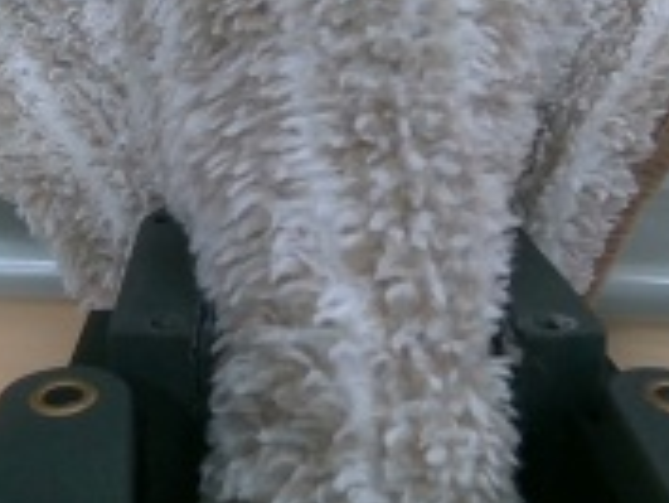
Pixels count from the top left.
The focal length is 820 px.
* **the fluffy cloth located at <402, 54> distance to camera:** 0.08m
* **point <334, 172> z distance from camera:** 0.08m
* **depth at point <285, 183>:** 0.08m
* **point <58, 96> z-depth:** 0.09m
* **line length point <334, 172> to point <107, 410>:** 0.03m
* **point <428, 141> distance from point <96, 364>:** 0.04m
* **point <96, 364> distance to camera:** 0.08m
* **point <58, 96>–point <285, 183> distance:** 0.03m
